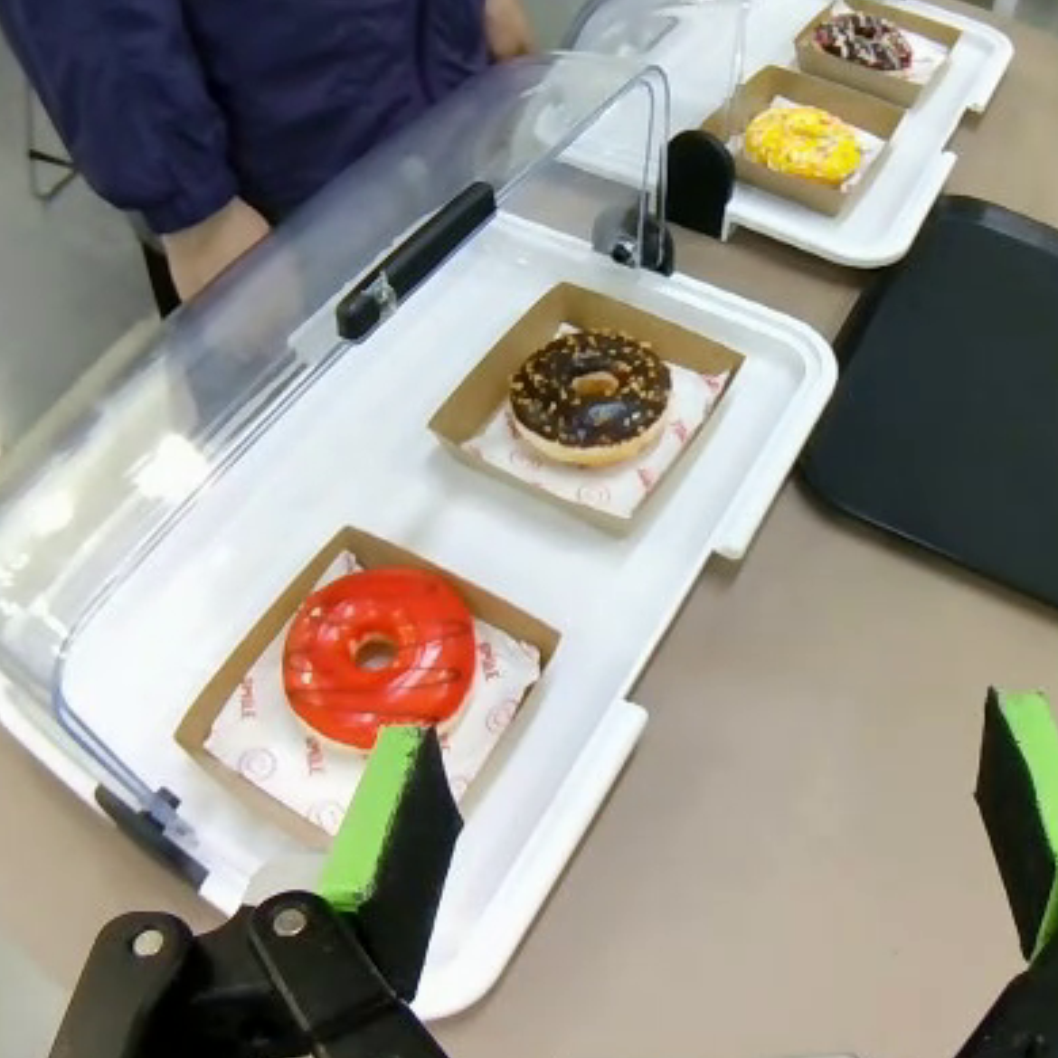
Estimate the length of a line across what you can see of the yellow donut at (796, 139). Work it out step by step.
Physical size: about 8.6 cm
Opposite edges: (750, 127), (857, 156)
Size in pixels = sqrt((857 - 750)^2 + (156 - 127)^2) = 111 px
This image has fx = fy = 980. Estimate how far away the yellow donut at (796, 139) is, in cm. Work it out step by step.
Depth = focal length * physical size / size in pixels = 980 * 8.6 / 111 = 75.9 cm
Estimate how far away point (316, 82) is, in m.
0.637
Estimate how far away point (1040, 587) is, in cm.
52.4
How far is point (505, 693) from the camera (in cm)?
44.8
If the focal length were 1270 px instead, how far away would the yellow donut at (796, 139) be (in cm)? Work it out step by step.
Depth = focal length * physical size / size in pixels = 1270 * 8.6 / 111 = 98.4 cm
